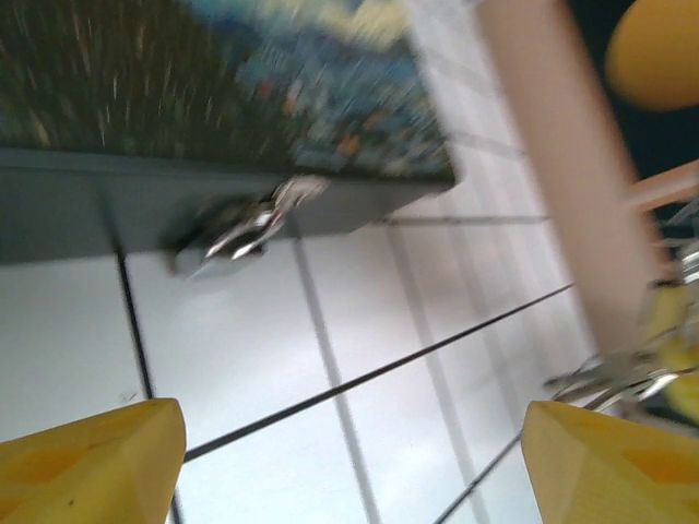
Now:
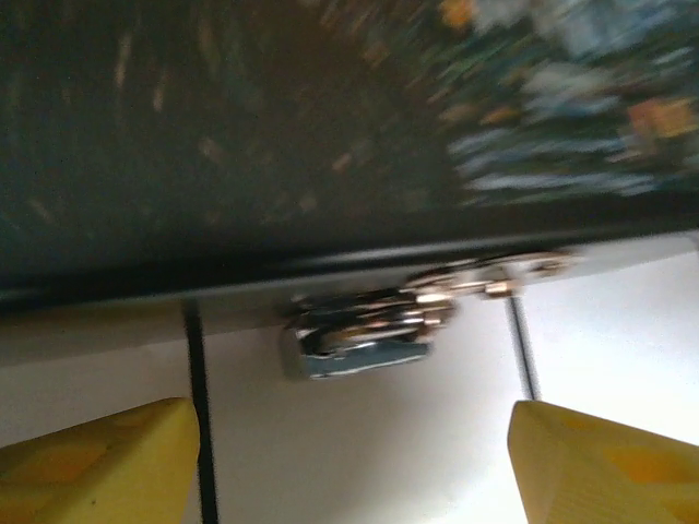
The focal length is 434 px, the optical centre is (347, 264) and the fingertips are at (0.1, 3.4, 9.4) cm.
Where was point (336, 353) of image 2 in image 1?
[215, 255]
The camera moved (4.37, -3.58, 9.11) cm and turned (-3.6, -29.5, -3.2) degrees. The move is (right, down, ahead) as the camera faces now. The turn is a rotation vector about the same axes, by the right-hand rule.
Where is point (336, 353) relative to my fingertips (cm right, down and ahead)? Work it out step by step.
In image 1: (215, 255)
Lens distortion: small
With the camera's turn undone = (215, 255) rotated by (3.6, 29.5, 3.2) degrees = (445, 227)
Disparity in y = 227 - 353 = -126 px
Pixels from centre = 227 - 264 = -37 px
Depth = (focal length · move down - pixels from centre · move ahead) / disparity = (434 · (-3.58) - (-37) · 9.11) / (-126) = (-1553.72 - (-337.07)) / (-126) = -1216.65 / (-126) = 9.7 cm
Right of the camera = (x - centre x) · depth / focal length = (336 - 347) · 9.7 / 434 = -0.2 cm
Down from the camera = (y - centre y) · depth / focal length = (353 - 264) · 9.7 / 434 = 2.0 cm
From the fingertips = (right, down, depth) - fingertips = (-0.2, 2.0, 9.7) - (0.1, 3.4, 9.4) = (-0.3, -1.4, 0.3) cm
Between the fingers? maybe
